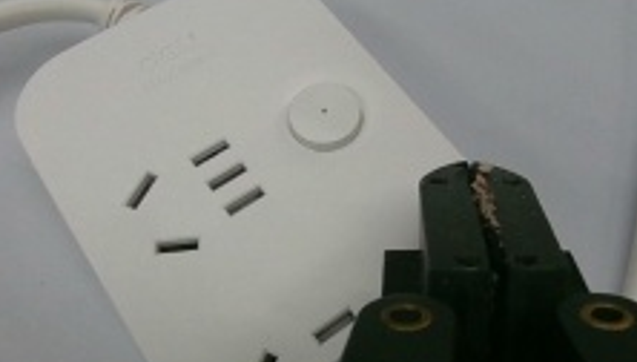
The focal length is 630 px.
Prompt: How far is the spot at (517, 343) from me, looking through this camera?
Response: Its depth is about 2.9 inches.

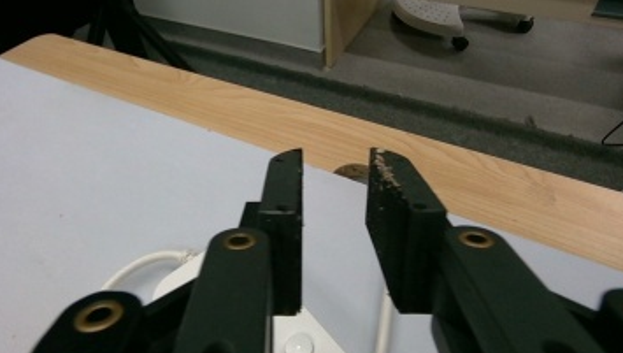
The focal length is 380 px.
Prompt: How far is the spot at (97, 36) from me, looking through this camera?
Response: Its depth is about 53.4 inches.

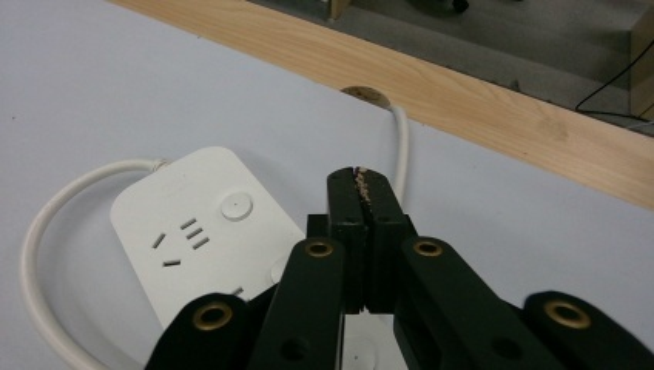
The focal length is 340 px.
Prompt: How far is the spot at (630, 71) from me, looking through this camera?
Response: Its depth is about 52.3 inches.

